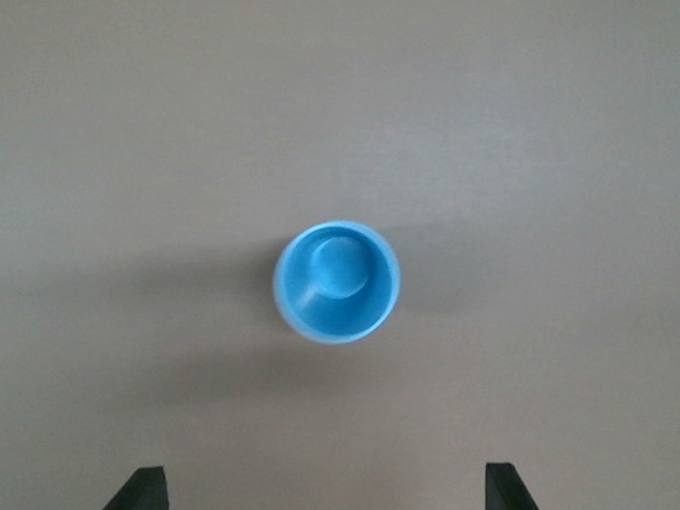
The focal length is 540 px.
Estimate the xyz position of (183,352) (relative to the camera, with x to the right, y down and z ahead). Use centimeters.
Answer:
(-13.6, 8.6, 47.4)

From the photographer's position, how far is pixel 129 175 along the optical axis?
463 mm

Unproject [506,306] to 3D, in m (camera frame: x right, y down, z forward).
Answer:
(0.146, 0.045, 0.466)

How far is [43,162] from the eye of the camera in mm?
463

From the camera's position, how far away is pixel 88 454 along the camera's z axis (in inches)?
19.01

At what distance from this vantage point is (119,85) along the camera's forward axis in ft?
1.50

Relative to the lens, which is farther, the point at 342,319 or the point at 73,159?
the point at 73,159

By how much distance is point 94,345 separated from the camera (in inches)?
18.70

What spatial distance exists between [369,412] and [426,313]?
0.10 meters

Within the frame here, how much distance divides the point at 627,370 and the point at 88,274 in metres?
0.48

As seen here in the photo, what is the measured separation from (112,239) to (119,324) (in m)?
0.07

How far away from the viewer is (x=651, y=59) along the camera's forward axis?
447mm

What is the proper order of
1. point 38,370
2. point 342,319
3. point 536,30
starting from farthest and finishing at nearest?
1. point 38,370
2. point 536,30
3. point 342,319

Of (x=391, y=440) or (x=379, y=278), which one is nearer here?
(x=379, y=278)

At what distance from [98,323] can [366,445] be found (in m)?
0.26

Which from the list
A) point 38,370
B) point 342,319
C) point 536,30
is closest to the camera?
point 342,319

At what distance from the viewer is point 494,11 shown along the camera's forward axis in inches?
17.60

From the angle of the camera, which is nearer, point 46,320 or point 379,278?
point 379,278

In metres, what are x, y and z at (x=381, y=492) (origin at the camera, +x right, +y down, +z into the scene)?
(0.038, 0.216, 0.481)

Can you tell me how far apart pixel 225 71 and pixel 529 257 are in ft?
0.99

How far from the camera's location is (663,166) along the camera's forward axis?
45.4 centimetres

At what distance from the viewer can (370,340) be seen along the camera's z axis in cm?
47.1

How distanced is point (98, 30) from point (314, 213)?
0.23 metres
